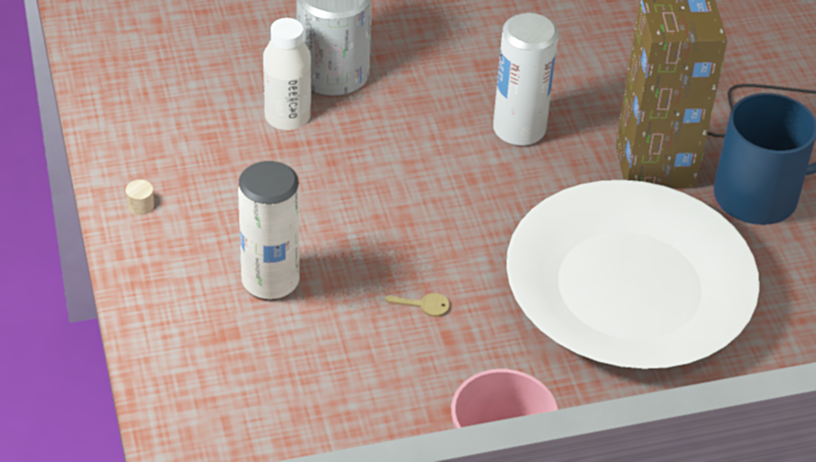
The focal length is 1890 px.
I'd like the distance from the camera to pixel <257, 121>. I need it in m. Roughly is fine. 1.9 meters.
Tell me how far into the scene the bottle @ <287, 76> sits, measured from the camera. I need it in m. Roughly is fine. 1.8 meters.
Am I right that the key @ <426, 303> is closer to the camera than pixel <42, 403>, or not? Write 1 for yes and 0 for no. 1
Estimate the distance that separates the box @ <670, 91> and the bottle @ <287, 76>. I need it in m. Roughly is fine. 0.4 meters.
